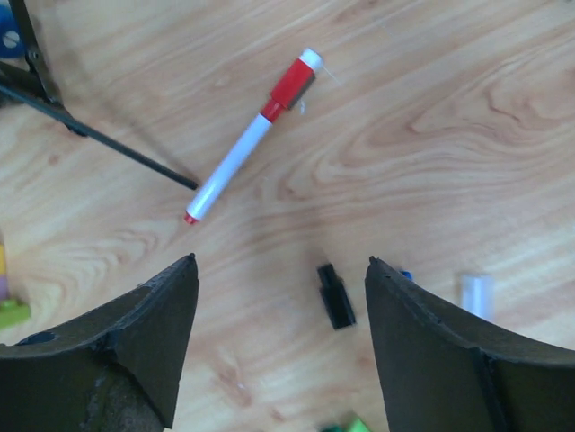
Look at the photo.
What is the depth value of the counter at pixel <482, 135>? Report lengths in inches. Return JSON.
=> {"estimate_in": 7.7}
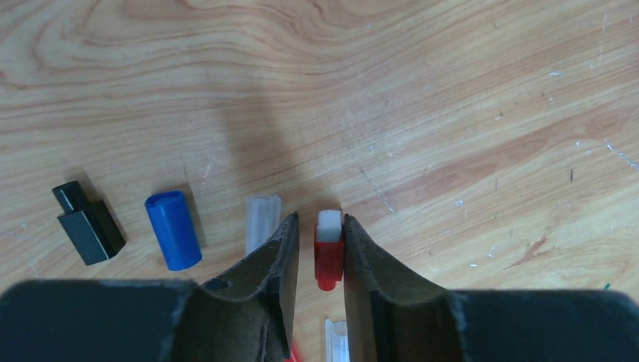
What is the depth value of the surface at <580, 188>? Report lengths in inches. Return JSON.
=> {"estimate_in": 6.9}
